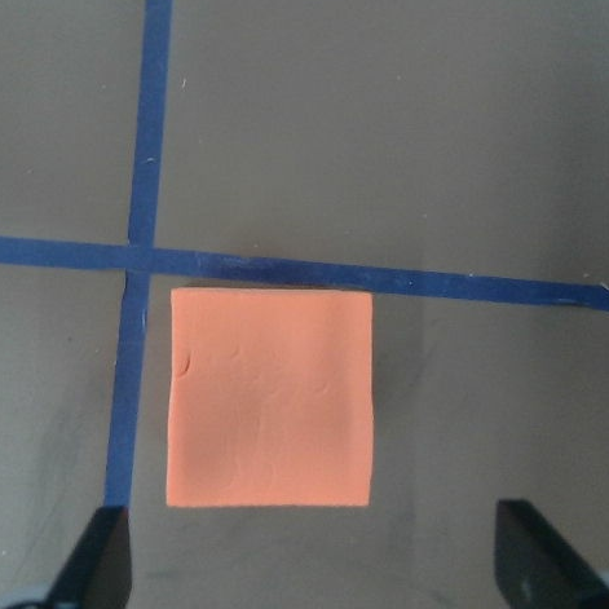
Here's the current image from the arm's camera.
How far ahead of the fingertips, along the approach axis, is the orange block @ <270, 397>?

1.1 centimeters in the pointing direction.

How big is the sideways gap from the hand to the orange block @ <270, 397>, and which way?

1.0 centimeters to the left, approximately.

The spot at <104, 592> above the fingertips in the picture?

No.

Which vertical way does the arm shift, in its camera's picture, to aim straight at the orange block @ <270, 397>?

Move the hand up.

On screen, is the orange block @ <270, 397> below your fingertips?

No.

